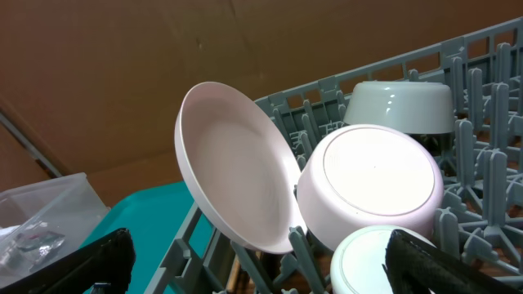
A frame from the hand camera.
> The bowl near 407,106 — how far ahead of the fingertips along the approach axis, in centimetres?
The bowl near 407,106 lies ahead of the gripper tips, along the gripper axis, by 17.6 centimetres.
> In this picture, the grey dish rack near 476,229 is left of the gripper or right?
To reach the grey dish rack near 476,229, the hand has to go right.
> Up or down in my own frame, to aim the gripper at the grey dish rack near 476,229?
For pointing at the grey dish rack near 476,229, the required vertical shift in the tool frame is down.
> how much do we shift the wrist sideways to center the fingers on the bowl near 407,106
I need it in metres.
The lateral offset of the bowl near 407,106 from the gripper fingertips is 0.141 metres right.
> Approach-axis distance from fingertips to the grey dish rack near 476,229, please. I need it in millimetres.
Depth-wise, along the approach, the grey dish rack near 476,229 lies in front of the fingers by 104 millimetres.
